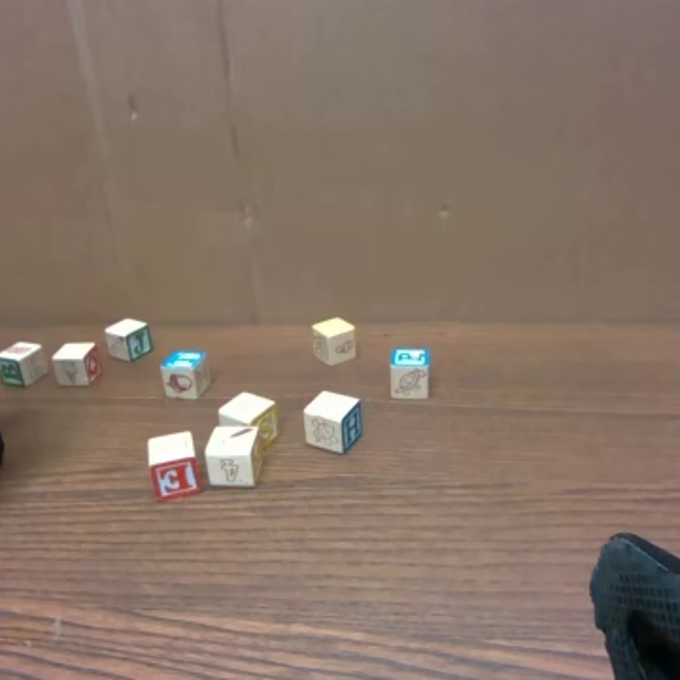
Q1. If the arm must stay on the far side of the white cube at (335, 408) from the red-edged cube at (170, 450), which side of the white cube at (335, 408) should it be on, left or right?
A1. right

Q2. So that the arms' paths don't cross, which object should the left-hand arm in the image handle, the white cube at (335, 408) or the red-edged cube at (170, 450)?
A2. the red-edged cube

